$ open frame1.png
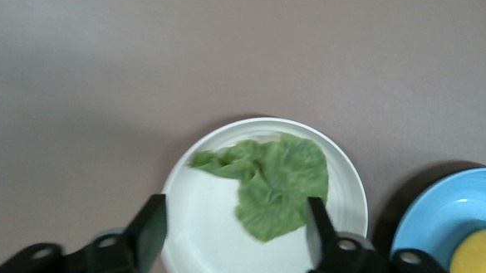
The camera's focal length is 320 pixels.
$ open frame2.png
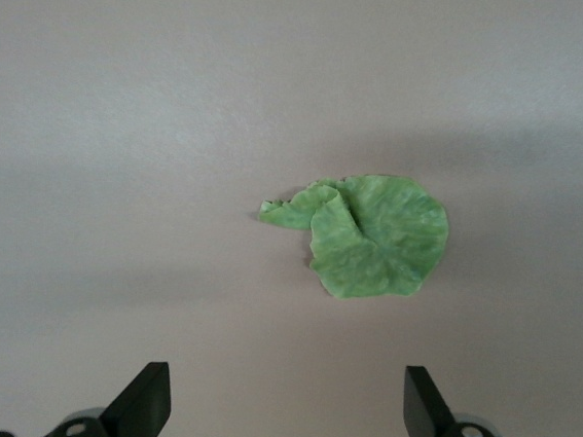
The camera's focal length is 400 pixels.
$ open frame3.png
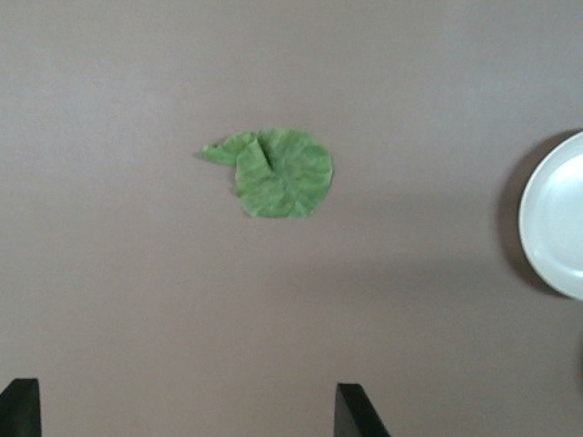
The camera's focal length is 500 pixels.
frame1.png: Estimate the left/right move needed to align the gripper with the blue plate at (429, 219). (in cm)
right by 17.9

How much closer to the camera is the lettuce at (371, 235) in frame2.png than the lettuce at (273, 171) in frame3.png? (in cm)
25.0

